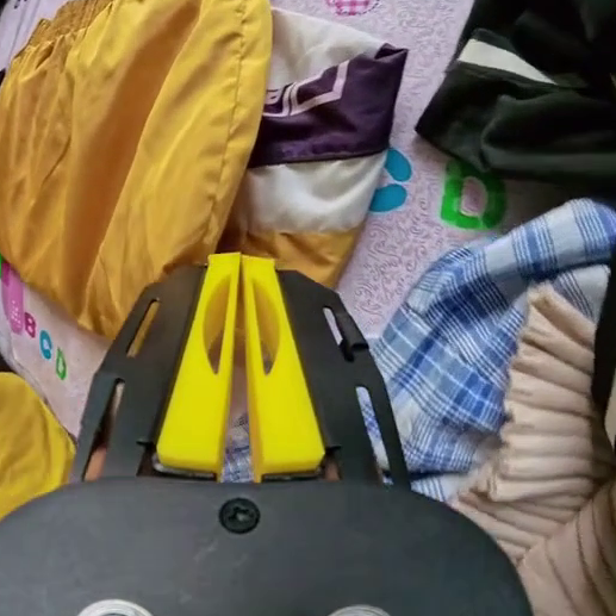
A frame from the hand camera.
In this picture, how far from the camera is the spot at pixel x=309, y=140?
A) 9cm
B) 18cm
C) 13cm
B) 18cm

Tell me the distance from the viewpoint to the spot at pixel x=19, y=436.
A) 29cm
B) 16cm
A) 29cm

Tell me: the spot at pixel x=418, y=402 or the spot at pixel x=84, y=366, which is nearer the camera?
A) the spot at pixel x=418, y=402
B) the spot at pixel x=84, y=366
A) the spot at pixel x=418, y=402

Who's farther from the camera here, the spot at pixel x=472, y=118 or the spot at pixel x=400, y=269?
A) the spot at pixel x=472, y=118
B) the spot at pixel x=400, y=269
B) the spot at pixel x=400, y=269

How far would I have to move to get from the spot at pixel x=423, y=88 to the spot at pixel x=400, y=269 in a straight line?
A) 3cm
B) 11cm
C) 5cm
D) 1cm
B) 11cm

I'd like the distance from the camera to the spot at pixel x=423, y=88.
A) 64cm
B) 41cm
C) 27cm
D) 17cm
D) 17cm

Q: distance between the spot at pixel x=309, y=140 and the spot at pixel x=84, y=366?
A) 17cm
B) 35cm
B) 35cm

I need the actual distance from the spot at pixel x=418, y=402 to the spot at pixel x=472, y=118, not the on-screen one.
A) 15cm
B) 7cm
A) 15cm

